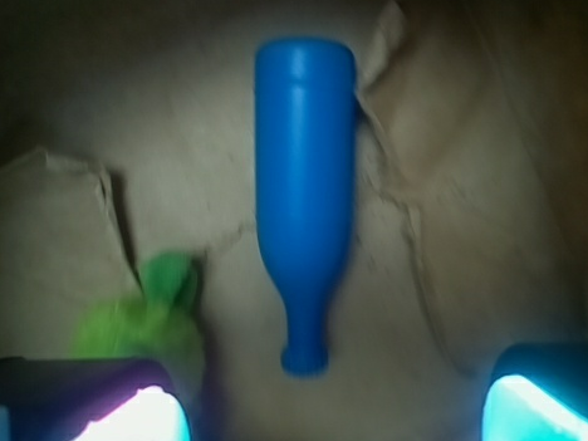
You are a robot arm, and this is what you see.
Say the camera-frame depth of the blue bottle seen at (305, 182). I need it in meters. I'd say 0.133 m.
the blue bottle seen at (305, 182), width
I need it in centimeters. It measures about 3.3 cm.
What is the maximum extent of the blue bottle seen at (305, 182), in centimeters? Approximately 11.3 cm.
